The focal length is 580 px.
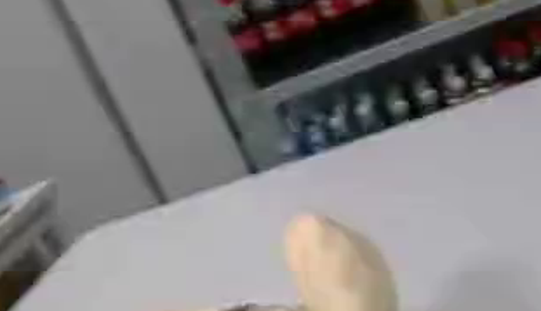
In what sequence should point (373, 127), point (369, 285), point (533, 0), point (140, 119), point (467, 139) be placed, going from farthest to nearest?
point (140, 119) > point (373, 127) > point (533, 0) > point (467, 139) > point (369, 285)

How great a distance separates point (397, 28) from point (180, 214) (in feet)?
2.736

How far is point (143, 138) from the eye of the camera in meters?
2.169

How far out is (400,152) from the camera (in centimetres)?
55.5

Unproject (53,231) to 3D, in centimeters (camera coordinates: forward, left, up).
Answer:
(115.0, 41.9, -15.1)

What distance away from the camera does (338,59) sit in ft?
4.317

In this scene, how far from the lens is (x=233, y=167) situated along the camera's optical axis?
84.74 inches

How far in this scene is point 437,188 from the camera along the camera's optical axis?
459 millimetres

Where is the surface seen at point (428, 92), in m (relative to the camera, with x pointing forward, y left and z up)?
(1.354, -0.378, 0.148)

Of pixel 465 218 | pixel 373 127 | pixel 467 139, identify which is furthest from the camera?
pixel 373 127

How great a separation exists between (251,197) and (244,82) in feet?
2.789

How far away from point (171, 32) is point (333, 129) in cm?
84.2

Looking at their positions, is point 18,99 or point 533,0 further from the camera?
point 18,99

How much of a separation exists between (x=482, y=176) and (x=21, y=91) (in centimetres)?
205.9

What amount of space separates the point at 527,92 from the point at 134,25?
5.460 ft

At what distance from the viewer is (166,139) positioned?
7.078ft

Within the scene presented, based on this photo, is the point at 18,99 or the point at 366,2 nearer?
the point at 366,2

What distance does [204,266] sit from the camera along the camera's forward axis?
513 millimetres

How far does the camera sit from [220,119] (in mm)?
2086

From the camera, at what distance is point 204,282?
48.6cm

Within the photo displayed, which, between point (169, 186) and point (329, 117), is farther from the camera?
point (169, 186)

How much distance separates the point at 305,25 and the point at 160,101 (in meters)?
0.909

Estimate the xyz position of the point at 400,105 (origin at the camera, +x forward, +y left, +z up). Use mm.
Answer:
(1368, -314, 119)
